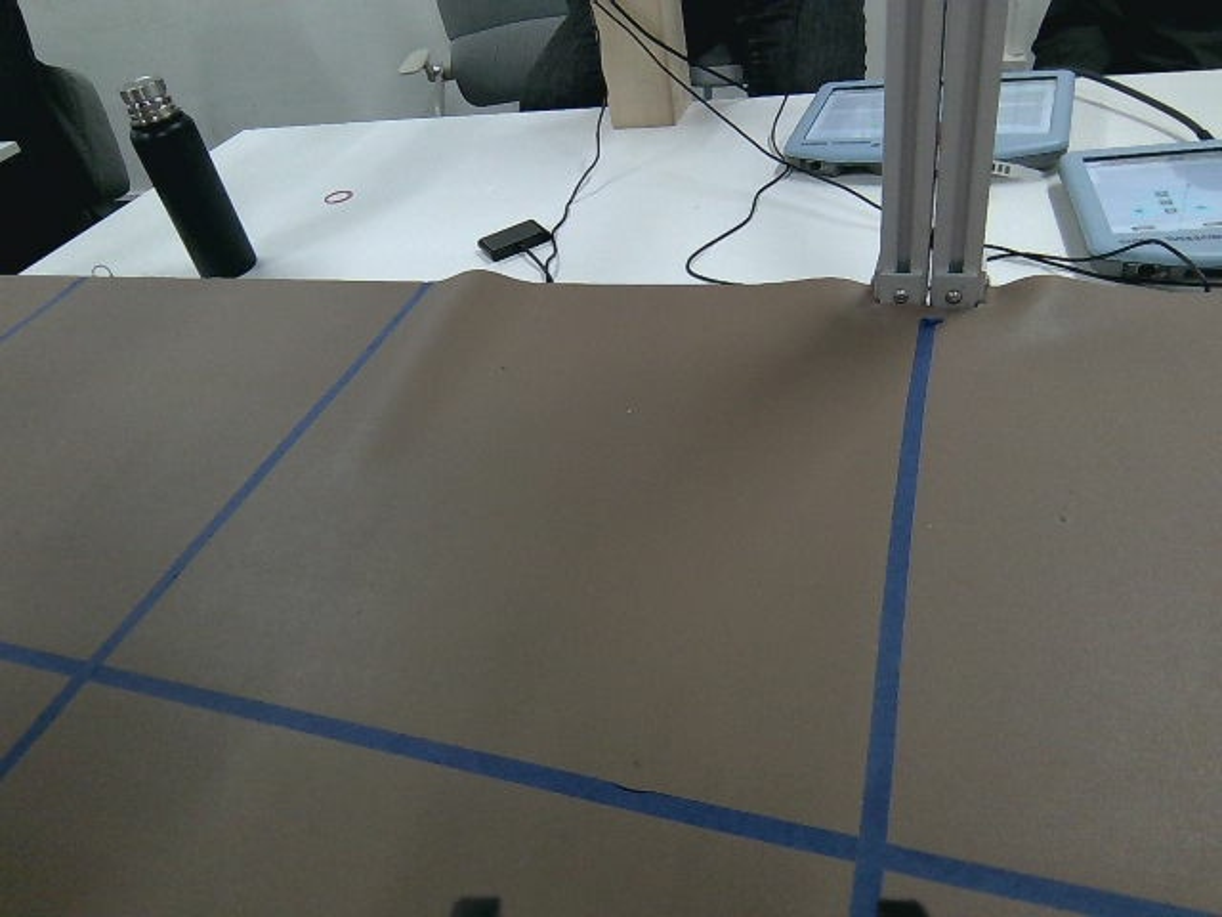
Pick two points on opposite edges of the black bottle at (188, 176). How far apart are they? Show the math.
True size: about 7.0 cm
Edges: (156, 192), (213, 165)
Size in pixels = sqrt((213 - 156)^2 + (192 - 165)^2) = 63 px
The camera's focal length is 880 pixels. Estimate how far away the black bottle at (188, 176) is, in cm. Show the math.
Depth = focal length * true size / size in pixels = 880 * 7.0 / 63 = 97.8 cm
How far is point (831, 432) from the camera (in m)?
0.508
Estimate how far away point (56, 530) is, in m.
0.569
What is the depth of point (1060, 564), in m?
0.410
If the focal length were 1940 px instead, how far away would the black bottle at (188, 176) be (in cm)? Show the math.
Depth = focal length * true size / size in pixels = 1940 * 7.0 / 63 = 215.6 cm
